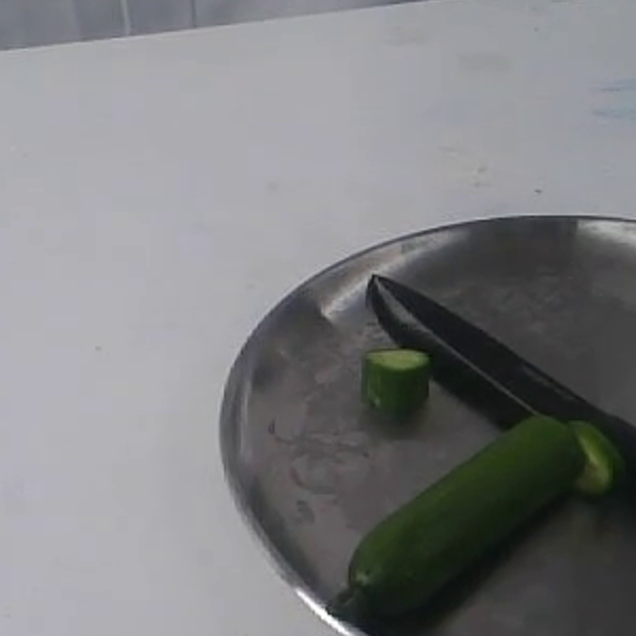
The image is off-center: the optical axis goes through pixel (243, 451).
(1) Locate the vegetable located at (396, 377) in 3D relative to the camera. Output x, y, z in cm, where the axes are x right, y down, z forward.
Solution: (5.3, -2.6, 36.5)
